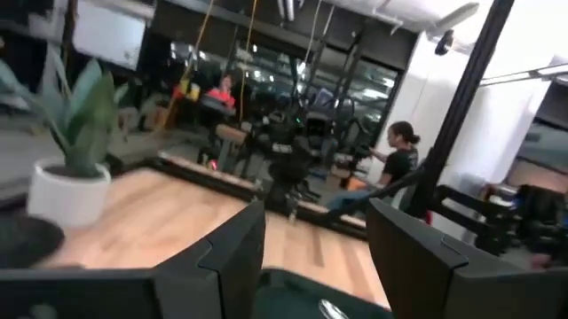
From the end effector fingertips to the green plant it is 41.5 centimeters.
